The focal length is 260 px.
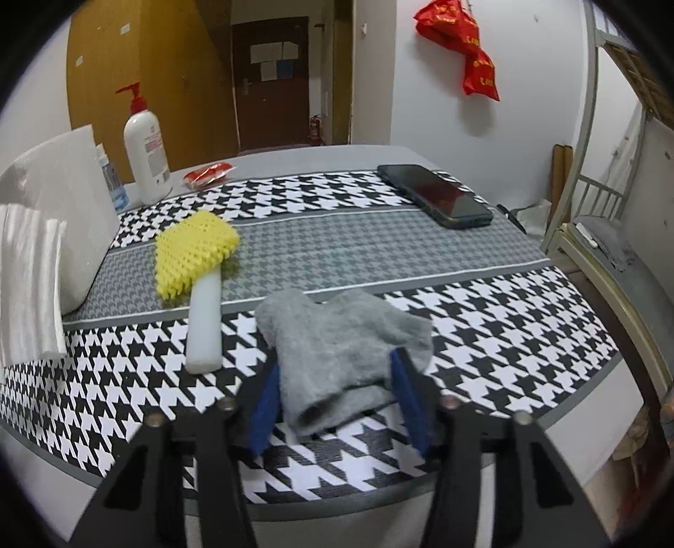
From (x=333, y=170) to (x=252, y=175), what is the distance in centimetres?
12.2

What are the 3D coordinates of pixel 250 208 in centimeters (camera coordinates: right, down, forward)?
(-9.7, -8.8, 26.8)

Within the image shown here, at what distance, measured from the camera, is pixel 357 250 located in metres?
0.209

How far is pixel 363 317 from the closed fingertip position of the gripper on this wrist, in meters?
0.024

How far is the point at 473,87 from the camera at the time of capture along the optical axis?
0.871m

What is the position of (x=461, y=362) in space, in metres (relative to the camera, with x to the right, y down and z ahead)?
(0.072, 0.044, 0.134)

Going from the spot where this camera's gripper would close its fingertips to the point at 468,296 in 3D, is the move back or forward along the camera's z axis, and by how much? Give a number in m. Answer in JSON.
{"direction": "forward", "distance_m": 0.043}

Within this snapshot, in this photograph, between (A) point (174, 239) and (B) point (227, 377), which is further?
(A) point (174, 239)

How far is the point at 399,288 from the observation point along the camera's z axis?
0.178 m

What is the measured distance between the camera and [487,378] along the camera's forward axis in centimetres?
12.5

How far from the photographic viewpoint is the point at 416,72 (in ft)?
2.888

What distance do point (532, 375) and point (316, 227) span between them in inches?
8.33

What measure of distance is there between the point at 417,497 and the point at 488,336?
0.357 ft

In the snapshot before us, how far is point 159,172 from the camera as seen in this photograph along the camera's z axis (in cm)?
29.2

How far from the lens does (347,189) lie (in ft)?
0.984

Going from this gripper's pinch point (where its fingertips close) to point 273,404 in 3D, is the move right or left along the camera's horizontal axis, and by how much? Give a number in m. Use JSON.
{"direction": "left", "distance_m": 0.026}

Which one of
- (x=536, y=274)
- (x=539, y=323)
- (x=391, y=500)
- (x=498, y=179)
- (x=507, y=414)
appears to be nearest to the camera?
(x=391, y=500)

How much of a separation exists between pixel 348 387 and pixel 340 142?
285.8 centimetres

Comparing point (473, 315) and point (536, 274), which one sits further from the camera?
point (536, 274)

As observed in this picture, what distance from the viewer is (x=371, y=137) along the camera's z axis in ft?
4.536

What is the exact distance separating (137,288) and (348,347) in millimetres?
191

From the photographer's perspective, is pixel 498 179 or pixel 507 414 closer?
pixel 507 414

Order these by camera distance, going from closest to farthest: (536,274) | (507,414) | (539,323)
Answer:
1. (507,414)
2. (539,323)
3. (536,274)

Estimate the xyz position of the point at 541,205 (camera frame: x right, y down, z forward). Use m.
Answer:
(1.481, -0.591, 1.377)

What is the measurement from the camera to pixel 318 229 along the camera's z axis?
231mm

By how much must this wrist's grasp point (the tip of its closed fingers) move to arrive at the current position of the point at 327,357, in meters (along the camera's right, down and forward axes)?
(-0.006, -0.005, -0.017)

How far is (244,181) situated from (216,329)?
0.869ft
